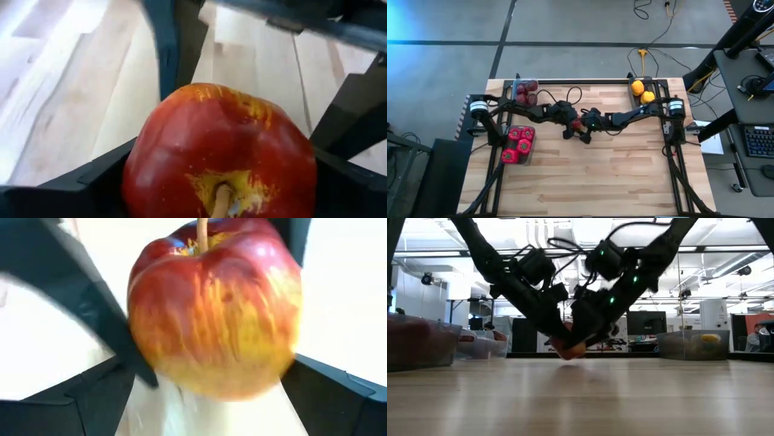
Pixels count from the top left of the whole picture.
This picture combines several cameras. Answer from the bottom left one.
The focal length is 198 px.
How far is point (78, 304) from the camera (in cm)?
6.5
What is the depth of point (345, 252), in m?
0.19
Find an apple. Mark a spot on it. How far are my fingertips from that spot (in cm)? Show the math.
Where the fingertips would meet: pixel (211, 361), depth ≈ 10.9 cm
Apple: pixel (212, 309), depth ≈ 6.1 cm
Forward = object depth - fingertip depth = 6.1 - 10.9 = -4.8 cm
Right of the fingertips ≈ -0.5 cm
Down from the fingertips ≈ -2.4 cm
Straight-line distance = √(forward² + right² + down²) = √((-4.8)² + (-0.5)² + (-2.4)²) = 5.4 cm
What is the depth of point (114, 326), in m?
0.07
